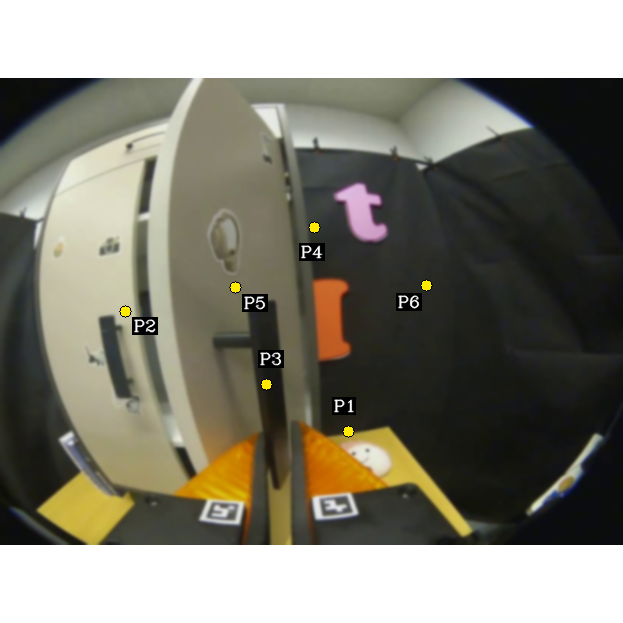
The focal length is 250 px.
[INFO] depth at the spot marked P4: 67 cm.
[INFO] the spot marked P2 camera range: 22 cm.
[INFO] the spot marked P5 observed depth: 15 cm.
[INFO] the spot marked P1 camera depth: 71 cm.
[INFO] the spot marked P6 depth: 71 cm.
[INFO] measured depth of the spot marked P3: 11 cm.
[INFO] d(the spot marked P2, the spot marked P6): 77 cm.
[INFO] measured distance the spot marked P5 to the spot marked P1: 75 cm.
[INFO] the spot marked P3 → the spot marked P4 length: 64 cm.
